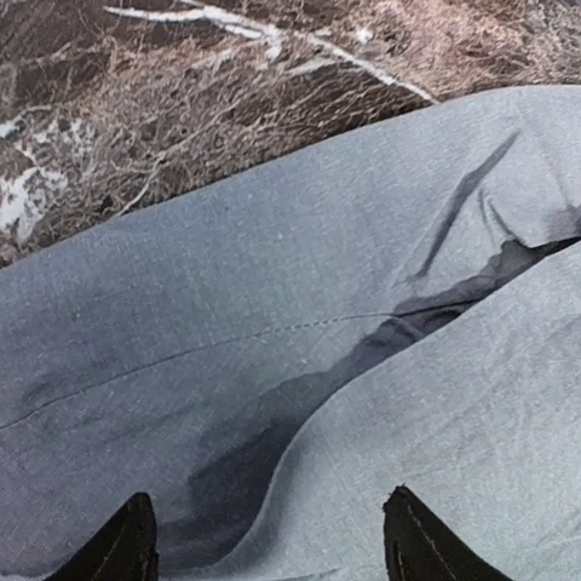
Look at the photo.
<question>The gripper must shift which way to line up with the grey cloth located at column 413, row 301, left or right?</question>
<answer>Pretty sure it's right.</answer>
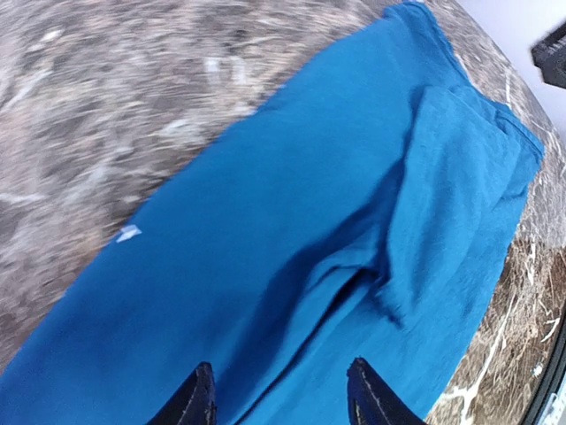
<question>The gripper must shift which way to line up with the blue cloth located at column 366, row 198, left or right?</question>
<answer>Pretty sure it's right.</answer>
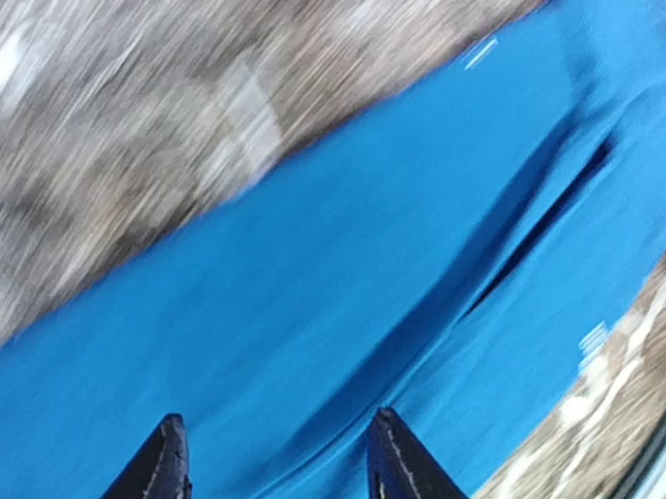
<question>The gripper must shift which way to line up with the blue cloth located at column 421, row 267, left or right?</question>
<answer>Pretty sure it's right.</answer>
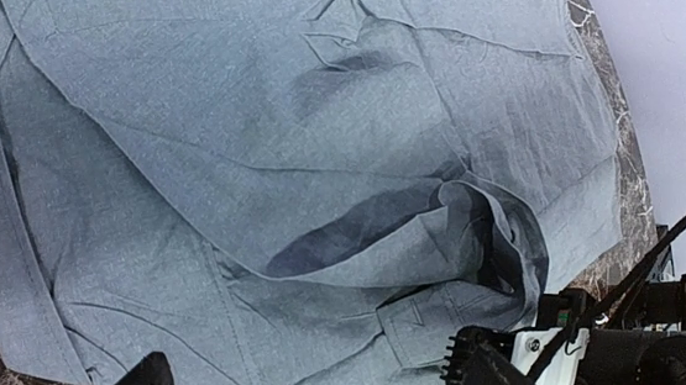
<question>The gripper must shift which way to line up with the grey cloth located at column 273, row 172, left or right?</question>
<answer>Pretty sure it's left.</answer>
